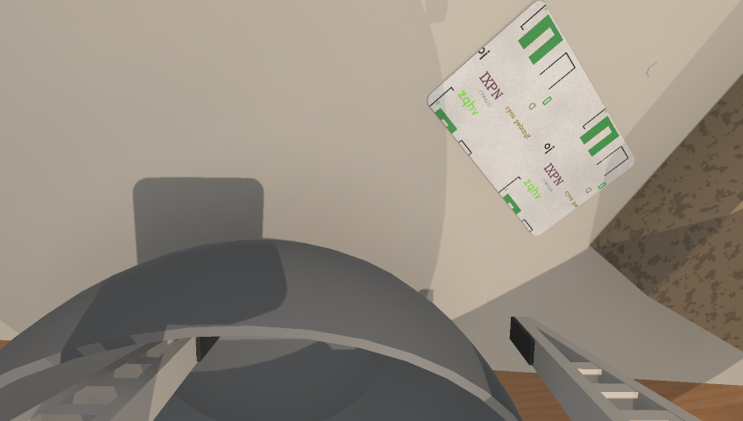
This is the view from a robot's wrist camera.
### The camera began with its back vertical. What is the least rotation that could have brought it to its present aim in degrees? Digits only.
64

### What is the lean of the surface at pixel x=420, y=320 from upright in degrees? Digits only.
6

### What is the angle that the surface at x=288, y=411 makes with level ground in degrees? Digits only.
0

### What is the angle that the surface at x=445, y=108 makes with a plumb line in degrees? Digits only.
90

